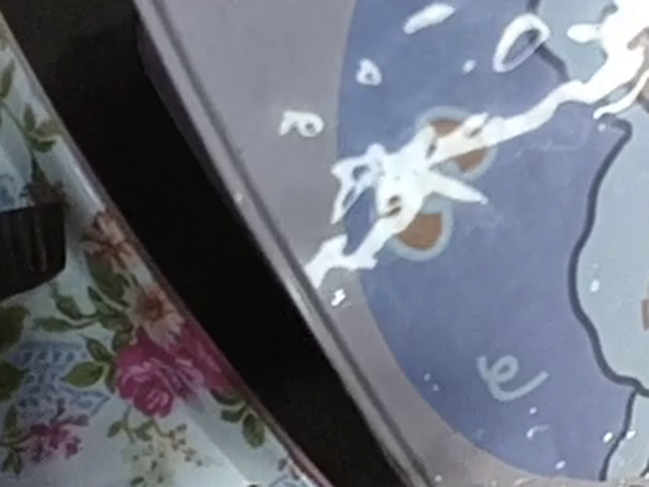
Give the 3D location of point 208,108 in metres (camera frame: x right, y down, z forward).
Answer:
(-0.016, -0.018, 0.086)

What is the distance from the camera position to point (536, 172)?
0.324 feet

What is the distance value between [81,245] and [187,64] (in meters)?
0.068

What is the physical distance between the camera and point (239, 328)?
16.4 centimetres

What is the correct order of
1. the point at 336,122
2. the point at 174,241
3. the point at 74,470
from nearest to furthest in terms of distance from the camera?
the point at 336,122
the point at 74,470
the point at 174,241

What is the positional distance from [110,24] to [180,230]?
0.055 metres

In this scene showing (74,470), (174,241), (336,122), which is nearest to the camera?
(336,122)

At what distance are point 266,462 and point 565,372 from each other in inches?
2.83

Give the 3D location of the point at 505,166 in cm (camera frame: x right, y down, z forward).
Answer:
(2.8, -1.2, 9.7)

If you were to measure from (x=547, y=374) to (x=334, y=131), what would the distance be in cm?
6.0

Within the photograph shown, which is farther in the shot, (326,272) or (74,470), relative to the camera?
(74,470)

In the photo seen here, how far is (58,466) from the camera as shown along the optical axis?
0.135m

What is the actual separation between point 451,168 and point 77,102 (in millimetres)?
98

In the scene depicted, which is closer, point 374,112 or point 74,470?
point 374,112

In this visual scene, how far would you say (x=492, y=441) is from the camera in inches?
4.54

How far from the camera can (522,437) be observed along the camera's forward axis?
0.383ft

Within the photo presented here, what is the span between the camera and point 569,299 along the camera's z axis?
10.8 centimetres

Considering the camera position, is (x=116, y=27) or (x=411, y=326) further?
(x=116, y=27)

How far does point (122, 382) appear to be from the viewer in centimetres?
14.3

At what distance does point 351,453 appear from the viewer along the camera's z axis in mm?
174

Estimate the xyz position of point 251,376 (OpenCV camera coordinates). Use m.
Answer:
(-0.019, 0.034, 0.164)

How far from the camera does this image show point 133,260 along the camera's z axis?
0.437ft

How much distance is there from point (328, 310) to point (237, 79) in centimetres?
3.7
